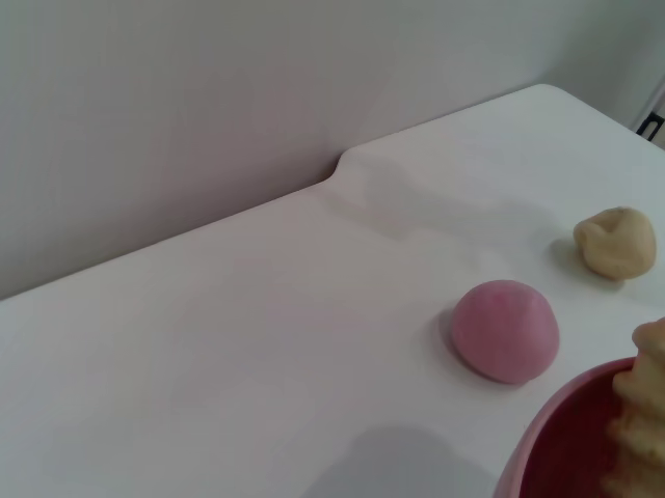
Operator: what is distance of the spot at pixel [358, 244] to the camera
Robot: 448 mm
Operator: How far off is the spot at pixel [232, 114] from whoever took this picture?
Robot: 409 mm
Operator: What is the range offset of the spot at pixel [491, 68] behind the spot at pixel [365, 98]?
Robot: 143 mm
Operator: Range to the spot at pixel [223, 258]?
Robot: 401 mm
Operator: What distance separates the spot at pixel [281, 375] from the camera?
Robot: 344 mm
